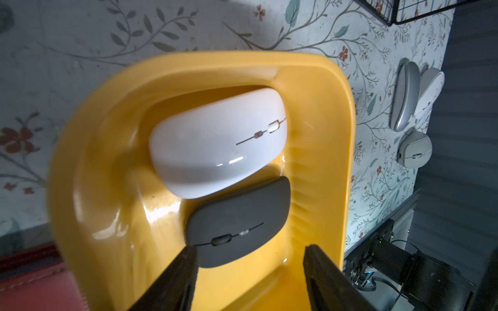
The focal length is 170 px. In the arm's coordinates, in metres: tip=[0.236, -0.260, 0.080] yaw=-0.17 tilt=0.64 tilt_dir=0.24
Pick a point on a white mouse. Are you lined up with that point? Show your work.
White mouse: at (211, 145)
Where the gripper would land, going straight down: (217, 218)
Error right in the image ≈ -0.003 m
Error up in the image ≈ 0.052 m
Image right, in the arm's axes = (cos(yaw), sin(yaw)) = (cos(-0.17), sin(-0.17)) = (0.986, -0.169)
Image up, in the arm's axes = (-sin(yaw), cos(yaw)) = (0.169, 0.986)
Move = error right × image right + error up × image up = -0.003 × (0.986, -0.169) + 0.052 × (0.169, 0.986) = (0.006, 0.052) m
Target = tip + move = (0.236, -0.260) + (0.006, 0.052) = (0.242, -0.208) m
Distance to move = √(0.006² + 0.052²) = 0.052 m
Lined up (within 0.02 m)? 0.052 ≥ 0.02, so no
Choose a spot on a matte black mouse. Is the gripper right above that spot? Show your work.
Matte black mouse: at (232, 224)
Where the gripper would land, going straight down: (217, 218)
Error right in the image ≈ 0.011 m
Error up in the image ≈ -0.006 m
Image right, in the arm's axes = (cos(yaw), sin(yaw)) = (cos(-0.17), sin(-0.17)) = (0.986, -0.169)
Image up, in the arm's axes = (-sin(yaw), cos(yaw)) = (0.169, 0.986)
Move = error right × image right + error up × image up = 0.011 × (0.986, -0.169) + (-0.006) × (0.169, 0.986) = (0.010, -0.008) m
Target = tip + move = (0.236, -0.260) + (0.010, -0.008) = (0.246, -0.268) m
Distance to move = √(0.010² + (-0.008)²) = 0.013 m
Lined up (within 0.02 m)? 0.013 < 0.02, so yes
